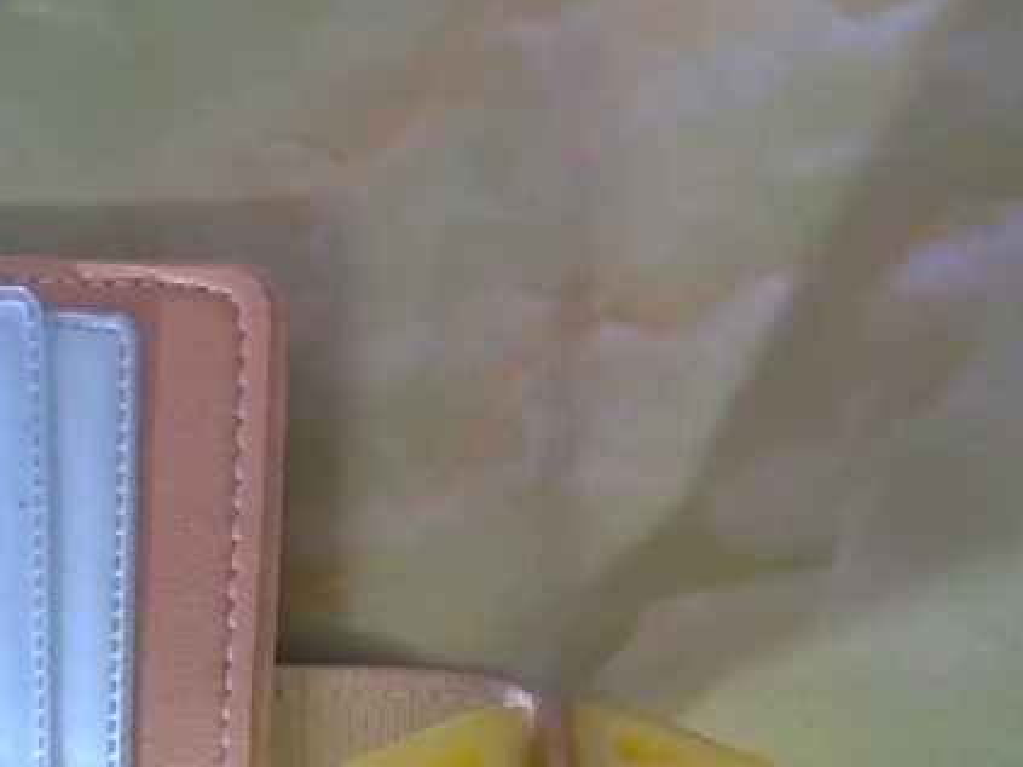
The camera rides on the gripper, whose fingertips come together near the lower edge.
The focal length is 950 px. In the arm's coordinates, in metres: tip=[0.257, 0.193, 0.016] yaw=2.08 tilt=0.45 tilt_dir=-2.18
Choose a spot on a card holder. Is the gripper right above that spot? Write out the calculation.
Card holder: pixel (197, 528)
Spot straight below the gripper: (559, 726)
Error right in the picture ≈ -0.034 m
Error up in the picture ≈ 0.023 m
Picture right, in the arm's axes = (cos(yaw), sin(yaw)) = (cos(2.08), sin(2.08)) = (-0.487, 0.873)
Picture up, in the arm's axes = (-sin(yaw), cos(yaw)) = (-0.873, -0.487)
Move = error right × picture right + error up × picture up = -0.034 × (-0.487, 0.873) + 0.023 × (-0.873, -0.487) = (-0.004, -0.041) m
Goal = tip + move = (0.257, 0.193) + (-0.004, -0.041) = (0.253, 0.152) m
Length of the move = √((-0.004)² + (-0.041)²) = 0.041 m
Lined up (within 0.02 m)? 0.041 ≥ 0.02, so no
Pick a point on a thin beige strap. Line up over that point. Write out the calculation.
Thin beige strap: pixel (383, 707)
Spot straight below the gripper: (559, 726)
Error right in the picture ≈ -0.019 m
Error up in the picture ≈ 0.001 m
Picture right, in the arm's axes = (cos(yaw), sin(yaw)) = (cos(2.08), sin(2.08)) = (-0.487, 0.873)
Picture up, in the arm's axes = (-sin(yaw), cos(yaw)) = (-0.873, -0.487)
Move = error right × picture right + error up × picture up = -0.019 × (-0.487, 0.873) + 0.001 × (-0.873, -0.487) = (0.008, -0.017) m
Goal = tip + move = (0.257, 0.193) + (0.008, -0.017) = (0.265, 0.176) m
Length of the move = √(0.008² + (-0.017)²) = 0.019 m
Lined up to begin with (within 0.02 m)? 0.019 < 0.02, so yes
